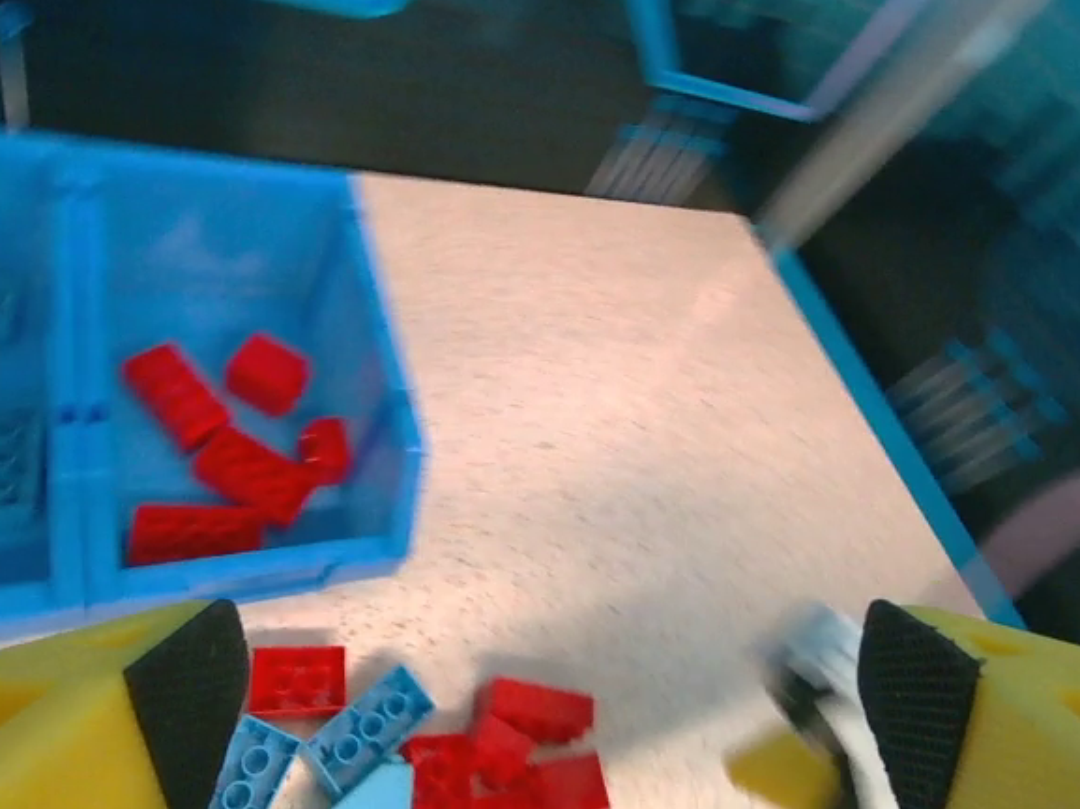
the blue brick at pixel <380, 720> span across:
0.032 m
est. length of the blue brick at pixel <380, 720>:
0.066 m
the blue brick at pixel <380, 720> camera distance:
0.375 m
